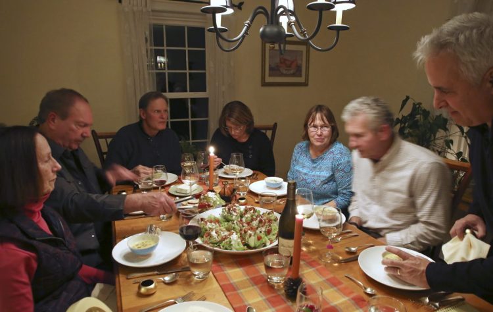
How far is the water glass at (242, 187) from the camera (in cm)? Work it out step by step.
Edge pixels: (241, 178), (241, 197)
Actual size ≈ 11.5 cm
Apparent size = 197 − 178 = 19 px
Focal length ≈ 310 px
Distance = focal length × actual size ÷ apparent size = 310 × 11.5 ÷ 19 = 187.6 cm
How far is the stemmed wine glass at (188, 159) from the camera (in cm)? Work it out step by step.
Edge pixels: (182, 153), (182, 167)
Actual size ≈ 10.6 cm
Apparent size = 167 − 153 = 14 px
Distance = focal length × actual size ÷ apparent size = 310 × 10.6 ÷ 14 = 234.7 cm
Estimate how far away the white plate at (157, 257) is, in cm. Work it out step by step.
Edge pixels: (111, 252), (186, 246)
Actual size ≈ 29.3 cm
Apparent size = √((186 − 111)² + (252 − 246)²) = 75 px
Distance = focal length × actual size ÷ apparent size = 310 × 29.3 ÷ 75 = 121.1 cm
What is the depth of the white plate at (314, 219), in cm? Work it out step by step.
Edge pixels: (304, 219), (346, 219)
Actual size ≈ 19.8 cm
Apparent size = 346 − 304 = 42 px
Distance = focal length × actual size ÷ apparent size = 310 × 19.8 ÷ 42 = 146.1 cm
